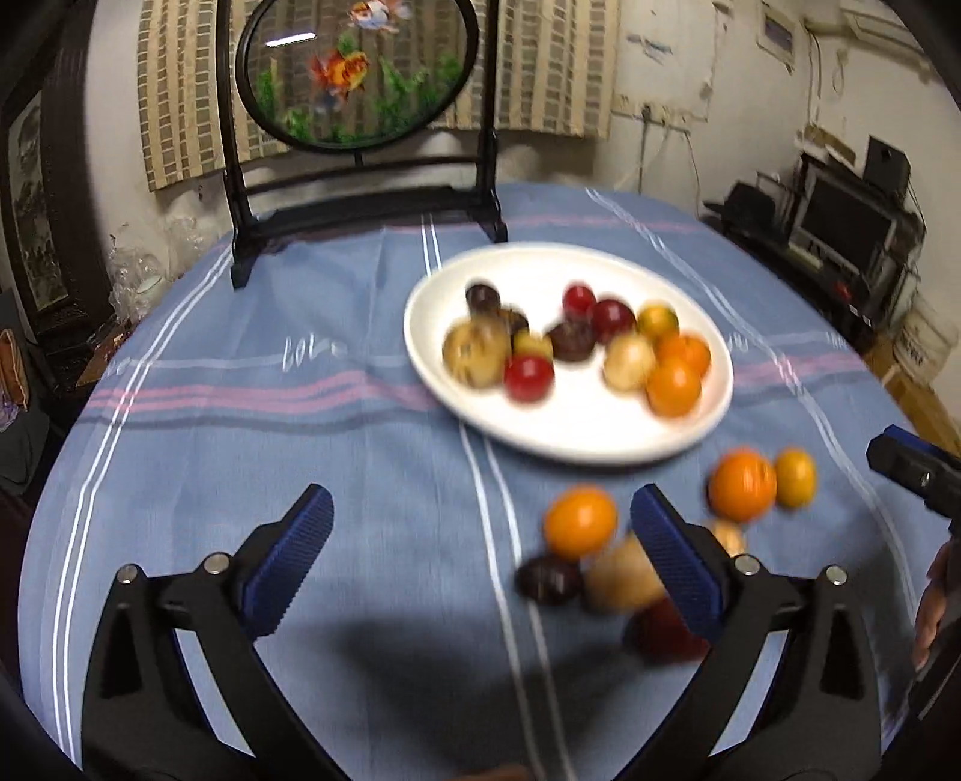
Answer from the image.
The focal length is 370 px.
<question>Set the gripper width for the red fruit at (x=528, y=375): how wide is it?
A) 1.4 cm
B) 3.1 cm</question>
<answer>B</answer>
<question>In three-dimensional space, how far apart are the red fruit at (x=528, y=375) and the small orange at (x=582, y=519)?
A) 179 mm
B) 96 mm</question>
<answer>B</answer>
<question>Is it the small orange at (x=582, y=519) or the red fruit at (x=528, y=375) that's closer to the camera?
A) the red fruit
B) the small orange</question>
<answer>B</answer>
